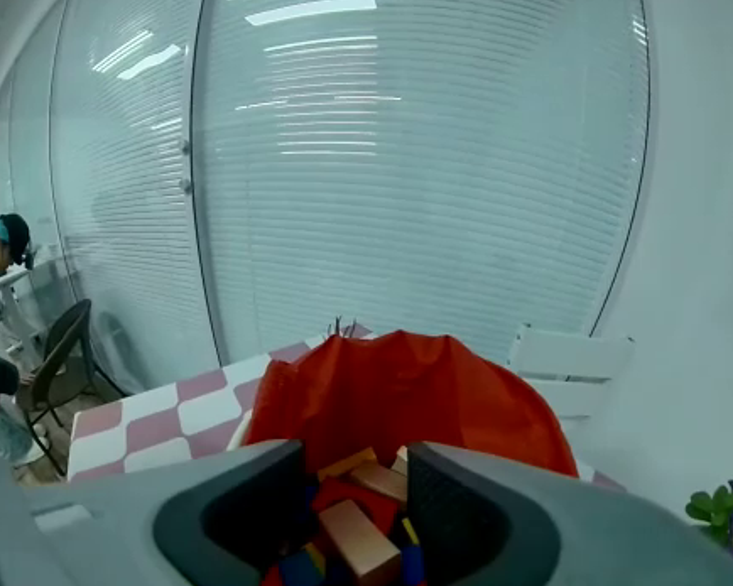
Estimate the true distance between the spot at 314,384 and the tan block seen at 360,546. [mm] 109
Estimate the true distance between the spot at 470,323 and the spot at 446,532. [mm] 570
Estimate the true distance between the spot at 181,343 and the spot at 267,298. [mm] 473
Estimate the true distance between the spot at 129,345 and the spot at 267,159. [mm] 1123
